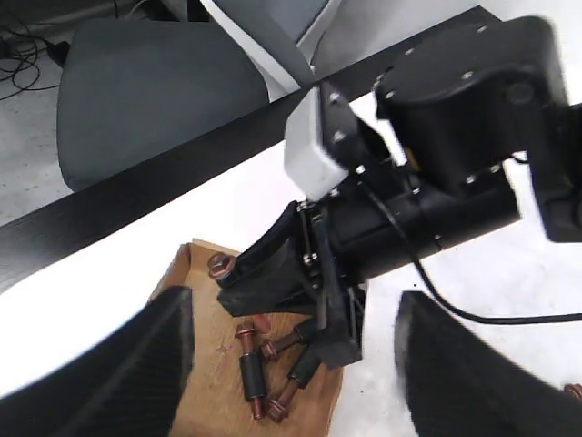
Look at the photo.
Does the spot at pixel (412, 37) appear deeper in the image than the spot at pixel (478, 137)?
yep
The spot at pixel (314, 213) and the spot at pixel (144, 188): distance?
about 25.1 centimetres
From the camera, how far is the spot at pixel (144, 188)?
about 44.6 centimetres
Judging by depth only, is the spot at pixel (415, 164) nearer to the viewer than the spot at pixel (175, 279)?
yep
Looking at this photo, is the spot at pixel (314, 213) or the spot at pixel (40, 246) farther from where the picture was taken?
the spot at pixel (40, 246)
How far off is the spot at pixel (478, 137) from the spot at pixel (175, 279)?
about 27.5 centimetres
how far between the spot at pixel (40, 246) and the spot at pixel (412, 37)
about 53.1 centimetres
